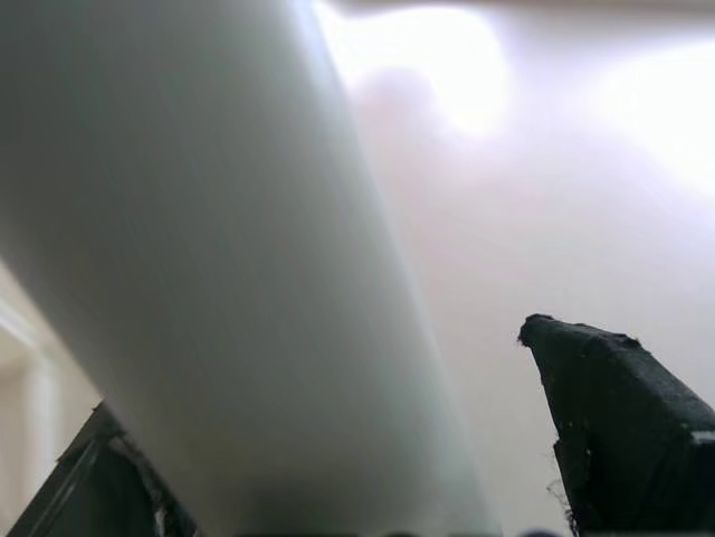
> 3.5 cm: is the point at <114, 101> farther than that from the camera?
Yes.
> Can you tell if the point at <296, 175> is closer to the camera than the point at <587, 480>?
Yes.
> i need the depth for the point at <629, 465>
6.7 cm.
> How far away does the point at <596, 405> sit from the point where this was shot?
7.4 cm.
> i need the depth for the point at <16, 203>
6.1 cm.
